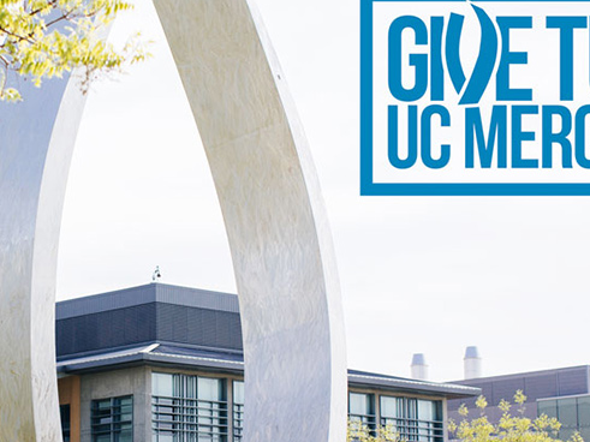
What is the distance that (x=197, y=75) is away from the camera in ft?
51.1

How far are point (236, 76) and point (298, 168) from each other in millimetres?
1316

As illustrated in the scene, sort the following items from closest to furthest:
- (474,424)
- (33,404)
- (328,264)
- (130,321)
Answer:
(33,404) → (328,264) → (474,424) → (130,321)

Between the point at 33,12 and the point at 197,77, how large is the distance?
21.2 feet

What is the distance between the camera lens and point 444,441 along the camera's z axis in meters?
54.1

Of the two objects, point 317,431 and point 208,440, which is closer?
point 317,431

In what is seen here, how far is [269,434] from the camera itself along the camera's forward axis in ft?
50.1

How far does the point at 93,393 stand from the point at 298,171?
104ft

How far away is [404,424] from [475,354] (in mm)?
26022

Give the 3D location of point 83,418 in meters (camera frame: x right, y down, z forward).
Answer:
(-7.44, 6.96, 45.88)

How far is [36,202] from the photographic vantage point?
44.5 ft

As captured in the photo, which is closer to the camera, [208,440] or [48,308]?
[48,308]

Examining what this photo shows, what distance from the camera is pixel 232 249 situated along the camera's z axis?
16.2 m

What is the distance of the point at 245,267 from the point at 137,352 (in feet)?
91.7

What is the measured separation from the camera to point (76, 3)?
932 centimetres

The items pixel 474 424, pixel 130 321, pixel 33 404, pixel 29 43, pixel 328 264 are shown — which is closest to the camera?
pixel 29 43

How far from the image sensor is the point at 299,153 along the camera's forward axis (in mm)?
15529

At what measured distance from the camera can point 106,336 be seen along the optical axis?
163 feet

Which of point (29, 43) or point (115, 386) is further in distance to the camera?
point (115, 386)

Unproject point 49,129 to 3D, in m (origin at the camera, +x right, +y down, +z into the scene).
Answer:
(-2.60, -0.98, 13.82)

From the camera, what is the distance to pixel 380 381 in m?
50.6

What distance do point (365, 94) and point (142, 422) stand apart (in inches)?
1003

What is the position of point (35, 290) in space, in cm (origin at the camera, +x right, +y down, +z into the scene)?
(-267, 71, 1340)
